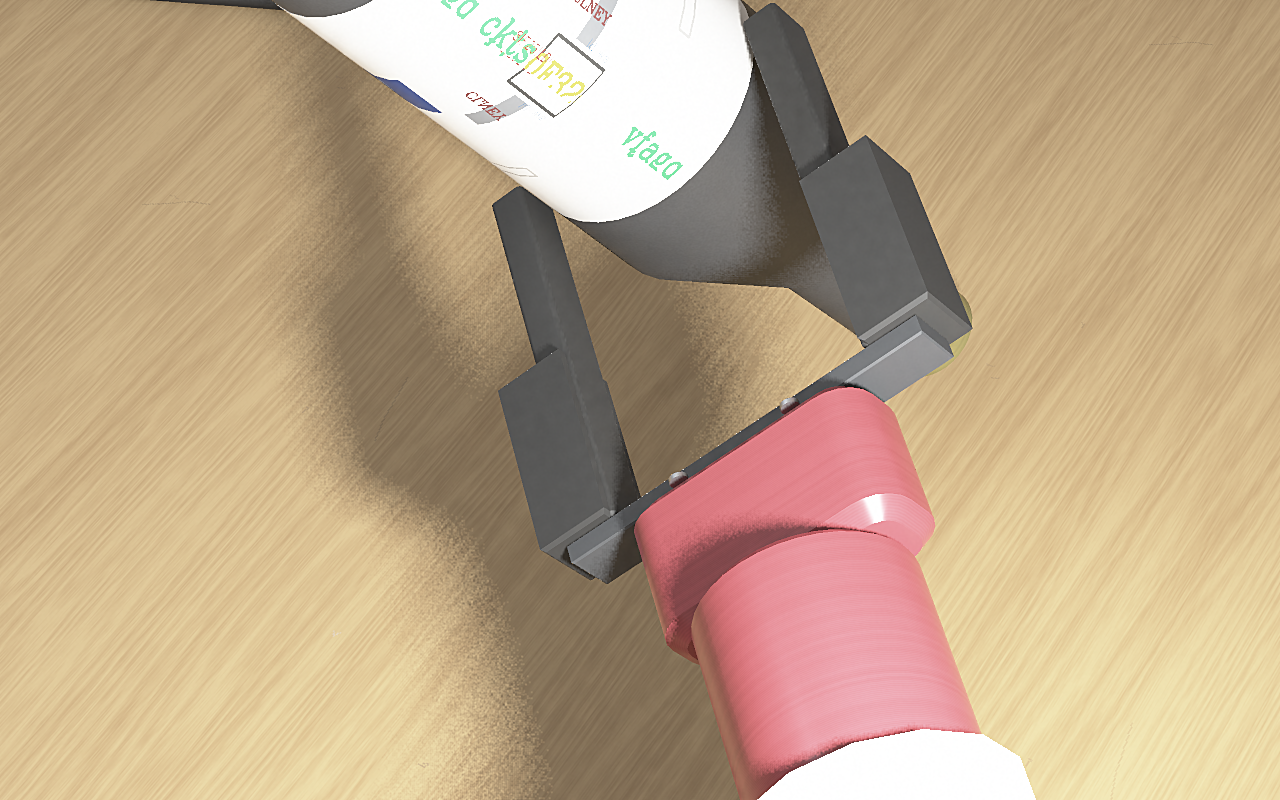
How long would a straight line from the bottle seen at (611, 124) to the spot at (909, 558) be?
14.6 centimeters
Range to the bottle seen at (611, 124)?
76.7 centimeters
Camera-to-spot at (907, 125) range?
100.5 centimeters
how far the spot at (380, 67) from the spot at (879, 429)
15.5 centimeters
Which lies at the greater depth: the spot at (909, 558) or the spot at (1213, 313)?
the spot at (1213, 313)
